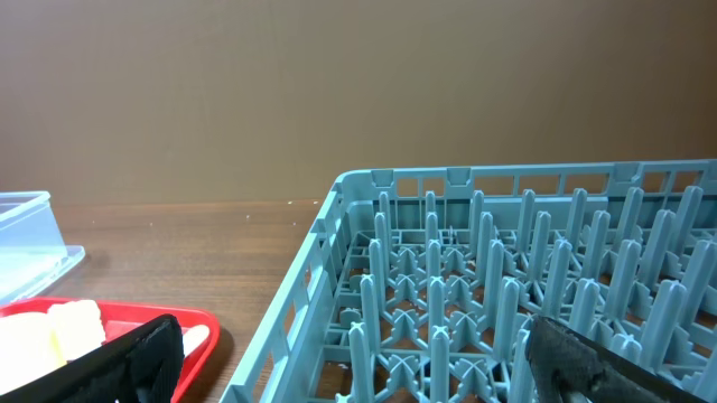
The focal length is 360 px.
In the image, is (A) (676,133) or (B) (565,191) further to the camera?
(A) (676,133)

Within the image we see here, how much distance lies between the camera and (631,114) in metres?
0.528

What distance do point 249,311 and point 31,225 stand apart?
1.072 feet

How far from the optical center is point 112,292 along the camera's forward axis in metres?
0.447

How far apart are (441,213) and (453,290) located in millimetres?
134

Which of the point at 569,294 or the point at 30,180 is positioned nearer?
the point at 569,294

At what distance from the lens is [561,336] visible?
0.081 m

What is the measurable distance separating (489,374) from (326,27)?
1.606 feet

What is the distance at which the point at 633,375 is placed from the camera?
6.3 cm

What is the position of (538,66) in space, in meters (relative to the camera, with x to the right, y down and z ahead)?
(0.263, -0.193, 0.519)

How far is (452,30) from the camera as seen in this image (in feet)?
1.686

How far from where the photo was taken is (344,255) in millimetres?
433

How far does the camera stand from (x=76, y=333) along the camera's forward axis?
36.7 cm

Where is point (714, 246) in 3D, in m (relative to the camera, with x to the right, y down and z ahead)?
(0.270, 0.035, 0.272)

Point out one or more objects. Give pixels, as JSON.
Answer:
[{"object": "grey rack", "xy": [505, 279]}]

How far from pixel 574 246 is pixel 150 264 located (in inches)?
21.21

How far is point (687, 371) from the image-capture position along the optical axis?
0.875ft
